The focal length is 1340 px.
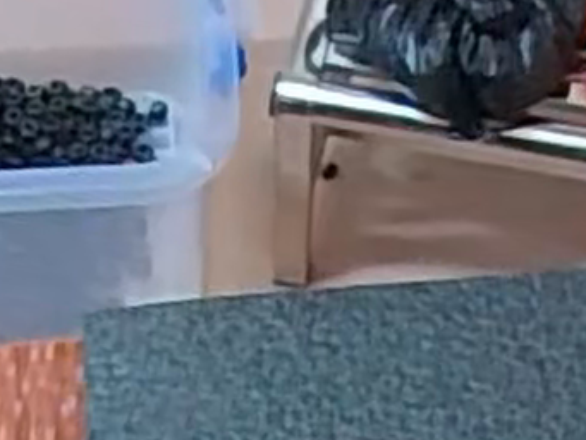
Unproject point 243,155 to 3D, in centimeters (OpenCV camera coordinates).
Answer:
(-4.1, -5.3, 110.7)

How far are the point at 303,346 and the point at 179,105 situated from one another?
0.769m

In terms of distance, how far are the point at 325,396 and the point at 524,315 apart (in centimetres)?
6.3

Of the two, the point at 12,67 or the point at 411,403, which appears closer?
the point at 411,403

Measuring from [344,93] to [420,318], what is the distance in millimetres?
533

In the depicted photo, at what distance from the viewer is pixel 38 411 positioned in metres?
0.372

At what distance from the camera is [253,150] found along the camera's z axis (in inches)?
43.35

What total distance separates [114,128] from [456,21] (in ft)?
1.221

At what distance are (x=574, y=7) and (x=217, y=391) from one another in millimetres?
588

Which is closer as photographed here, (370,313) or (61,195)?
(370,313)

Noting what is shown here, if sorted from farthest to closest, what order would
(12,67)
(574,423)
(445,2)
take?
(12,67), (445,2), (574,423)

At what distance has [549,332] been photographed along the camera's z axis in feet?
1.233

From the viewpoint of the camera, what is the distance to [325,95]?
0.900m

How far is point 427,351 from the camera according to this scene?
0.371 meters

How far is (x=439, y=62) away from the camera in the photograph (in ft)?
2.771

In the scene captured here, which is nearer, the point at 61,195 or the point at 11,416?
the point at 11,416

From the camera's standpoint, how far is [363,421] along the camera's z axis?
0.357 m

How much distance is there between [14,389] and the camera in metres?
0.375

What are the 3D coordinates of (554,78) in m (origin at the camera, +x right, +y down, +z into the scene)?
(0.171, -0.093, 0.872)

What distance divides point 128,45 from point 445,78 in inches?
15.90

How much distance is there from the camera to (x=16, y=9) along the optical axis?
1.149m

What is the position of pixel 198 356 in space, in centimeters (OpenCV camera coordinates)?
(-2.6, 3.7, 36.9)

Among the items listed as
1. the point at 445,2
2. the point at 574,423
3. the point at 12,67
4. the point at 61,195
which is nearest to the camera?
the point at 574,423
